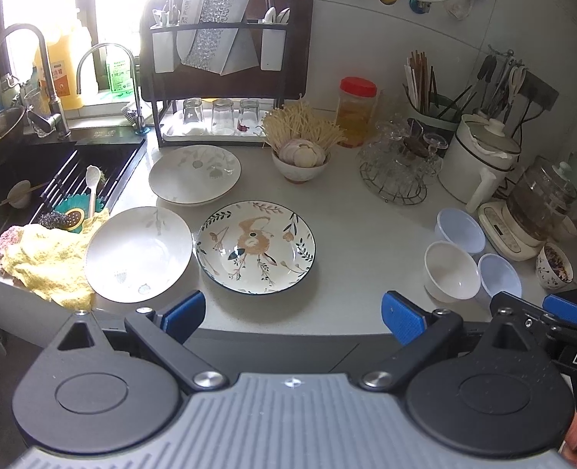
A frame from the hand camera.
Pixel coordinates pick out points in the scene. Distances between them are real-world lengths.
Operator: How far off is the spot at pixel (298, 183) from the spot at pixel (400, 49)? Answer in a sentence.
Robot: It comes to 0.458 metres.
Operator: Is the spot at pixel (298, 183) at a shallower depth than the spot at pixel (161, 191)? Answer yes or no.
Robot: no
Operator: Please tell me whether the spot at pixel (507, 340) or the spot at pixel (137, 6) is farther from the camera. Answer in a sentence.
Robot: The spot at pixel (137, 6) is more distant.
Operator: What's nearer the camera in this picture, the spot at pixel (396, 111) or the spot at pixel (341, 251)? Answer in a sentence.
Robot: The spot at pixel (341, 251) is closest.
